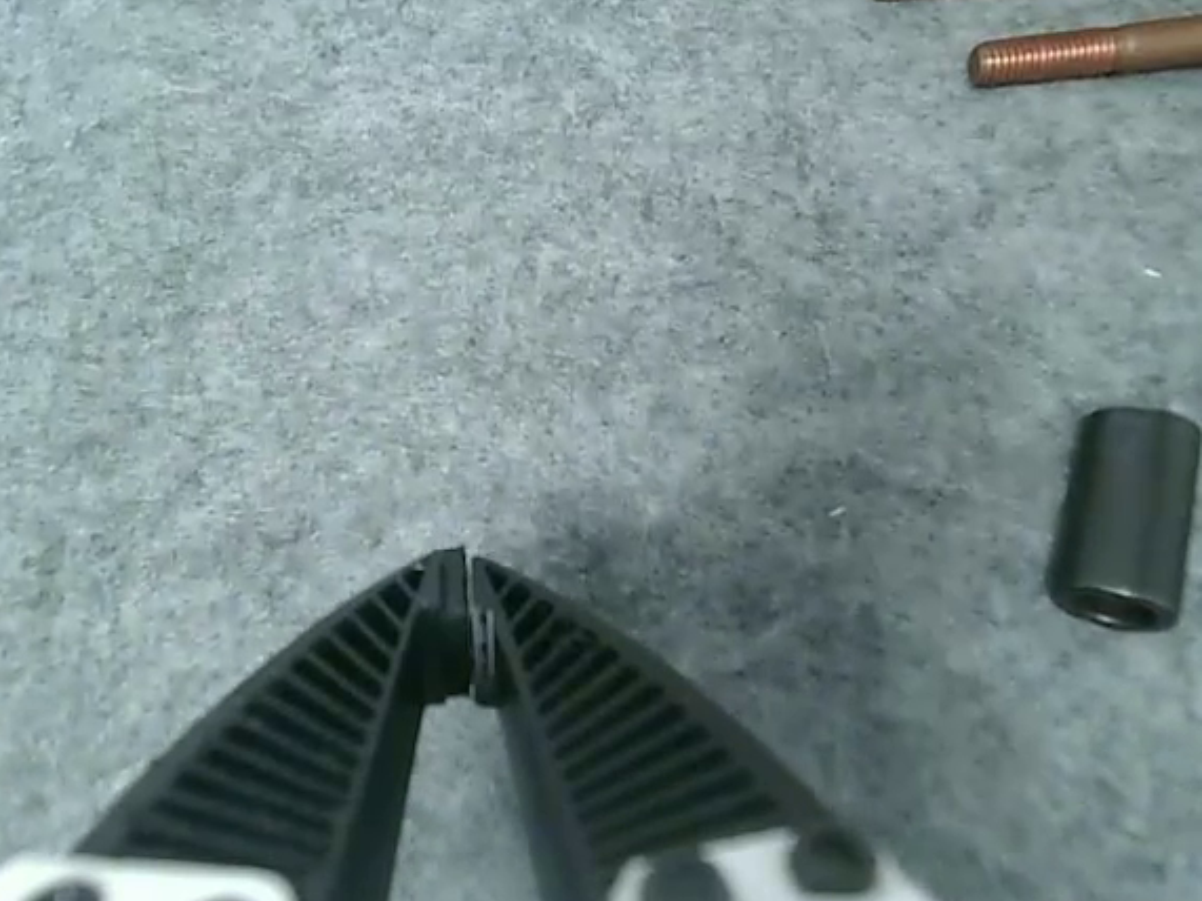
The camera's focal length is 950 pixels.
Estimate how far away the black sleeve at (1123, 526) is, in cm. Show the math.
True span ≈ 3.6 cm
Edges: (1107, 626), (1143, 410)
Span in pixels = √((1143 - 1107)² + (626 - 410)²) = 219 px
Depth = focal length · true span / span in pixels = 950 · 3.6 / 219 = 15.6 cm
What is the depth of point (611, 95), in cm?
21.2
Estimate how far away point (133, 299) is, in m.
0.197
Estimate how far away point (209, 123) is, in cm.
21.5
